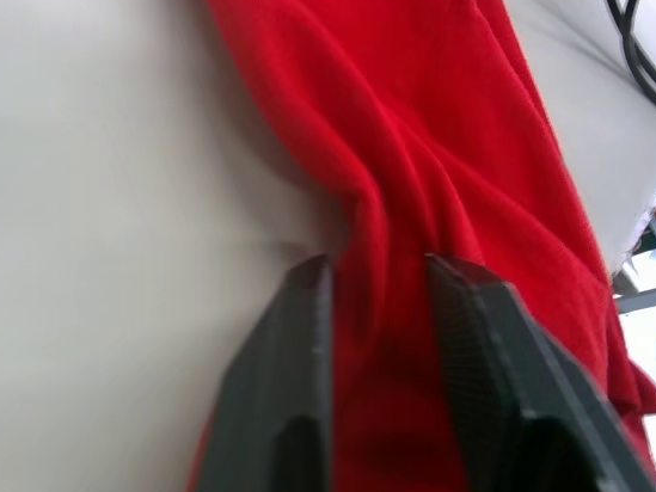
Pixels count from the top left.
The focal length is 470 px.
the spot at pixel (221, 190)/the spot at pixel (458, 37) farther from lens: The spot at pixel (458, 37)
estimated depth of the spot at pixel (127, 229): 3.5 inches
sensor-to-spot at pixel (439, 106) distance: 5.0 inches
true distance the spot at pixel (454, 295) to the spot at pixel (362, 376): 0.9 inches
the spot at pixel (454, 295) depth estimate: 3.1 inches
